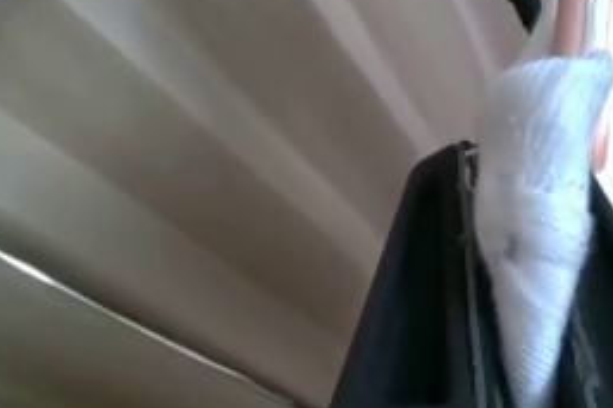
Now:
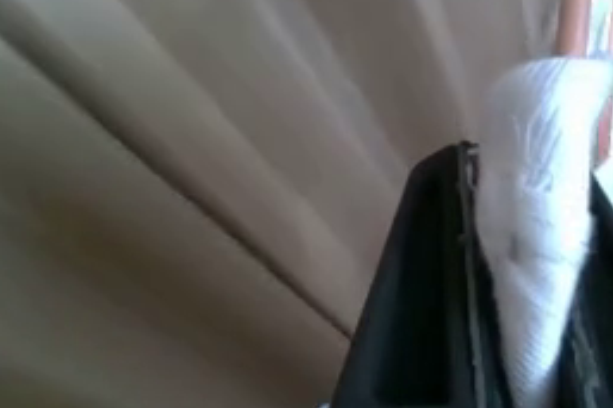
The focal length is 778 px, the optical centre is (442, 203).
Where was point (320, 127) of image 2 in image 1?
[315, 254]
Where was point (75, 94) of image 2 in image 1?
[70, 282]
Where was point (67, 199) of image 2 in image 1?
[80, 382]
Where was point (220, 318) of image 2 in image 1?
out of view
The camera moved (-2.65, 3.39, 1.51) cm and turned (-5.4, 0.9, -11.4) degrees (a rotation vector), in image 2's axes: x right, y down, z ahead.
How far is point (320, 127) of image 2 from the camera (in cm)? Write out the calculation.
Same point in image 1: (315, 254)
Lens distortion: small
With the camera's turn undone = (315, 254) rotated by (5.4, -0.9, 11.4) degrees = (302, 154)
Shift in y = 154 - 127 = 27 px
Pixels from centre = 154 - 203 = -49 px
Depth = (focal length · move down - pixels from centre · move ahead) / shift = (778 · 3.39 - (-49) · 1.51) / 27 = (2637.42 - (-73.99)) / 27 = 2711.41 / 27 = 100.4 cm
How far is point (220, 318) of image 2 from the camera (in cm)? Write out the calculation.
Same point in image 1: out of view, so can't triangulate
Depth by eye ≈ 100.2 cm
